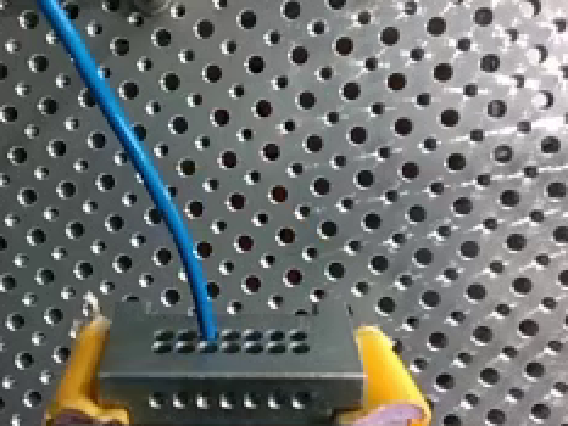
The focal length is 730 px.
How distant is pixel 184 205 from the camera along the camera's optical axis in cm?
34.5

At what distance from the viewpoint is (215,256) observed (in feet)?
1.140

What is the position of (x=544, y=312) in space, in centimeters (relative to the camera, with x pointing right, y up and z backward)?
(11.8, -4.6, -34.5)

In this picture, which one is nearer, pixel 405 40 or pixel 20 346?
pixel 405 40

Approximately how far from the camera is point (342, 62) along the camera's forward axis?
336mm

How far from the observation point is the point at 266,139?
0.341 meters

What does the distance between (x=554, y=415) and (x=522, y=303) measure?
5.5 cm

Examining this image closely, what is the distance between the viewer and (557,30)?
334 millimetres

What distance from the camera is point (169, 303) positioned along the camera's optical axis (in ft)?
1.163

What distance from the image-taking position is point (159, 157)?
1.129 ft

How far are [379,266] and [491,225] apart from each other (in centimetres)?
5.4

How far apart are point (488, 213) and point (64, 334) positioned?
209 mm

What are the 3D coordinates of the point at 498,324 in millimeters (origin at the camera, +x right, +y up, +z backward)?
(98, -52, -346)

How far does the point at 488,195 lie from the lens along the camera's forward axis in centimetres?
34.0

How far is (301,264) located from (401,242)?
4.7 centimetres

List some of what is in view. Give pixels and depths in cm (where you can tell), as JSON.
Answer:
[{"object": "connector", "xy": [230, 363]}, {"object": "blue cable", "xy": [118, 115]}, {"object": "perforated table", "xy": [491, 176], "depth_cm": 34.0}]
